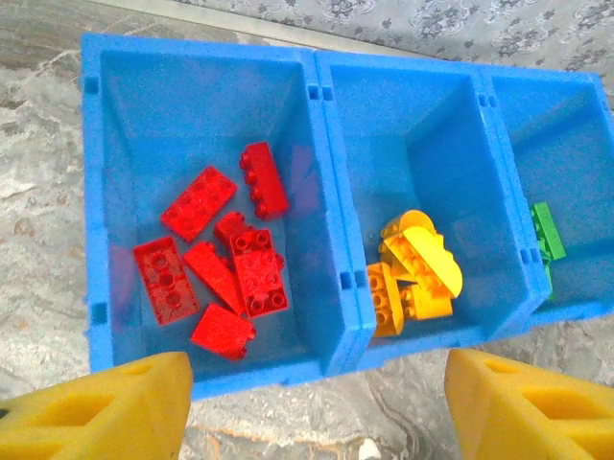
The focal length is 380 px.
> Need the farther of pixel (249, 193) and pixel (226, 376) from the camera.
a: pixel (249, 193)
b: pixel (226, 376)
a: pixel (249, 193)
> Need to know if pixel (3, 300) is further from the camera than pixel (275, 19).
a: Yes
b: No
b: No
> i need the depth for the bins at pixel (326, 192)
a: 25.3 cm
b: 78.8 cm
c: 139.1 cm
d: 44.6 cm
a: 25.3 cm
> quick check: pixel (269, 186) or pixel (382, 237) closer to cam?
a: pixel (382, 237)
b: pixel (269, 186)
b: pixel (269, 186)
